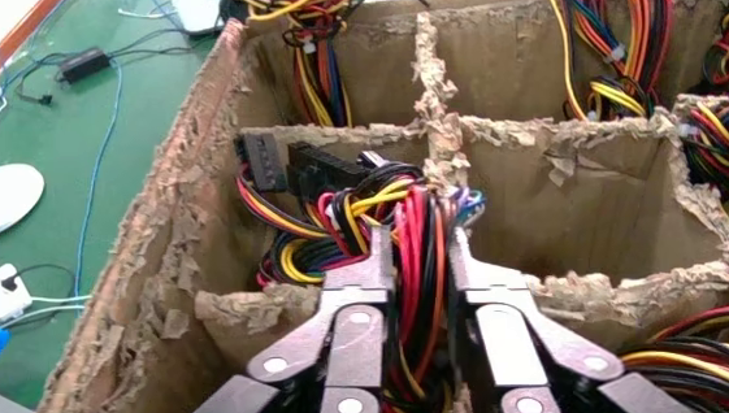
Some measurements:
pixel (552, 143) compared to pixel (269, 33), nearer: Pixel (552, 143).
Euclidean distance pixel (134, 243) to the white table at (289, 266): Not in frame.
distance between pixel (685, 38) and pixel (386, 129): 6.3 inches.
